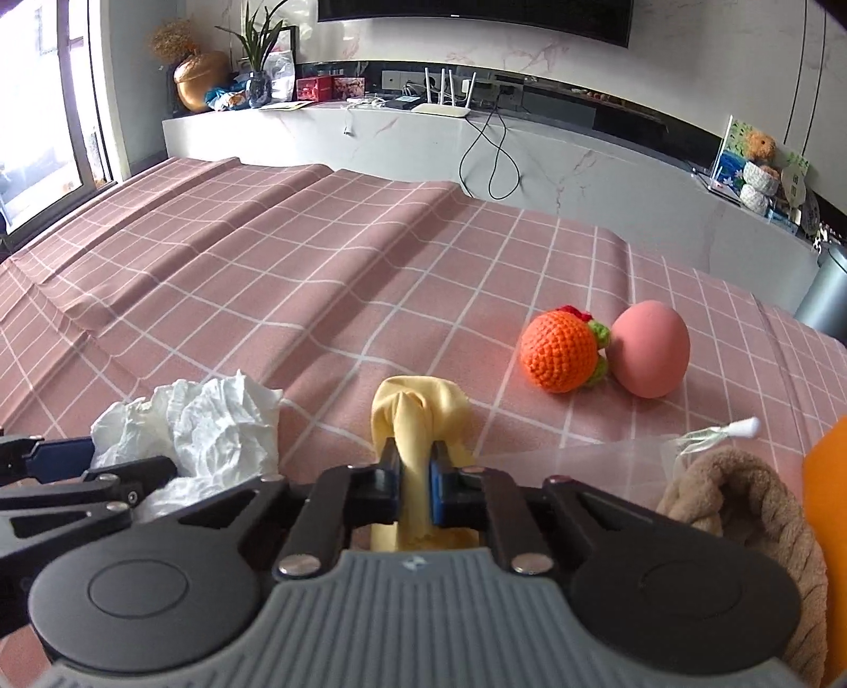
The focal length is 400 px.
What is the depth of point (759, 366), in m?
0.229
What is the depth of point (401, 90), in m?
1.389
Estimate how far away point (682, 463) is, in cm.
16.7
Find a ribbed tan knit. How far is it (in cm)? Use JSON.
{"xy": [741, 498], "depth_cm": 11.3}
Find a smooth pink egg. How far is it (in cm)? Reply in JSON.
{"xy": [651, 349], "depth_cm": 18.1}
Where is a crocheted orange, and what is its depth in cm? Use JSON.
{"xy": [560, 351], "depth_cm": 18.7}
